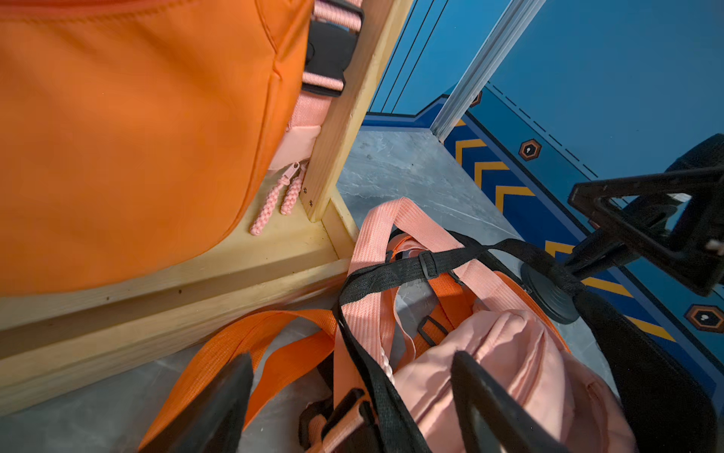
[request] From the camera's point of view, which is nearer: the surface at (59, 120) or the surface at (112, 207)?
[reply] surface at (59, 120)
[request] From where the camera is, is the surface at (617, 193) the more distant one compared to the surface at (430, 400)? Write 1 for yes and 0 for no.
[reply] 0
[request] Distance, the surface at (59, 120) to the surface at (617, 193), in m? Digits only.
[reply] 0.326
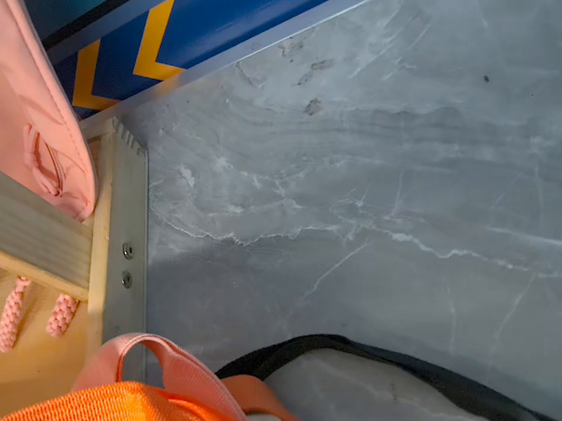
[request] From the camera's point of view, which is nearer: the surface at (408, 397) or the surface at (133, 101)?
[reply] surface at (408, 397)
[request] From where the camera is, is the surface at (132, 221) the more distant one compared to the surface at (186, 407)? Write 1 for yes and 0 for no.
[reply] 1
[request] Distance, the surface at (408, 397) to the surface at (117, 199), in m? Digits only.
[reply] 0.227
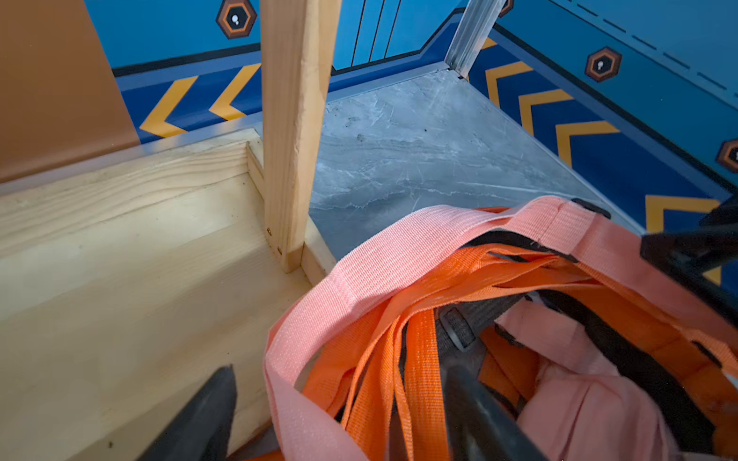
[request] From the camera's point of view, which is nearer: the surface at (32, 153) or the surface at (255, 404)?
[reply] surface at (255, 404)
[request] From where the camera is, is the surface at (589, 76) the more distant one compared to the surface at (143, 397)? Write 1 for yes and 0 for no.
[reply] 1
[request] Distance, the surface at (545, 308) to the surface at (322, 32), in m? Digits only.
[reply] 0.275
